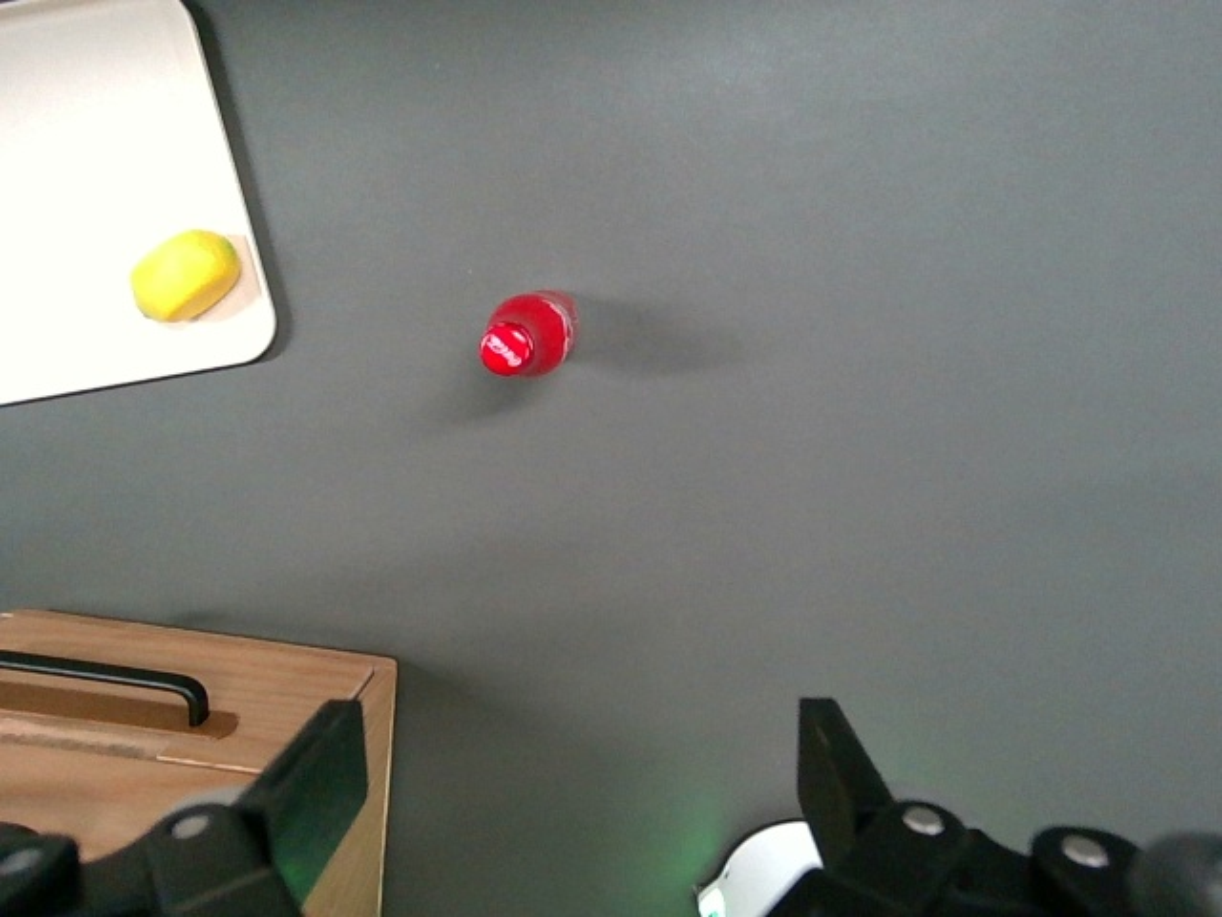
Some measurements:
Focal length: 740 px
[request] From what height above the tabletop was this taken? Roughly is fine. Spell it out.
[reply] Twenty-two inches.
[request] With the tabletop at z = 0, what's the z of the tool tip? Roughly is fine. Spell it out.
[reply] Seventeen inches.
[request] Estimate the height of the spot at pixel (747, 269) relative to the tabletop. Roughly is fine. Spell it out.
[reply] Zero inches.
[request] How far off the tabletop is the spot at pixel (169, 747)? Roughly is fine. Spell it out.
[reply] Six inches.
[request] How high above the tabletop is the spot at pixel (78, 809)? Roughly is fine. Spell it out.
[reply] Eight inches.
